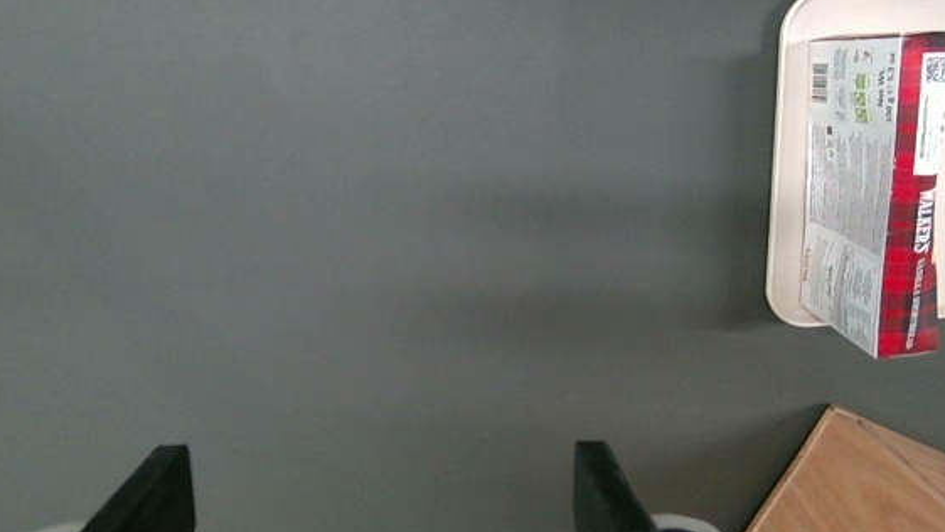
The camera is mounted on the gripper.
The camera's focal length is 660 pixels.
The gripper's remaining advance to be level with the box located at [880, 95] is 27 cm.
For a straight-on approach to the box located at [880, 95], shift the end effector 30 cm to the right and 10 cm up.
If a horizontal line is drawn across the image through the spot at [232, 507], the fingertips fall above it.
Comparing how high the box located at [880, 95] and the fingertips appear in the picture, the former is higher.
